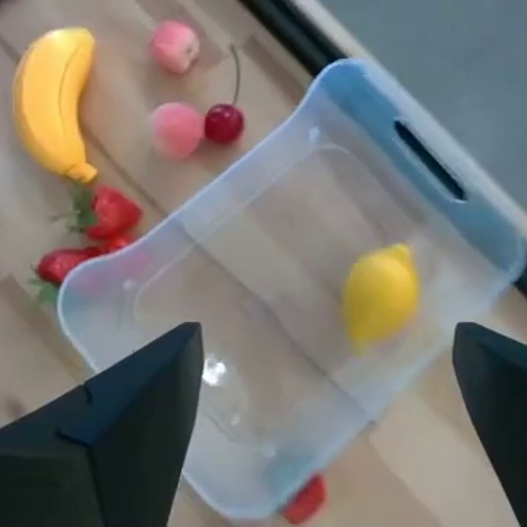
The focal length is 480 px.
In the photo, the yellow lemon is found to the right of the gripper.
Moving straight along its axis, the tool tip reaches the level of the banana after 0.19 m.
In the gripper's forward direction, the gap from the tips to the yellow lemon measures 0.14 m.
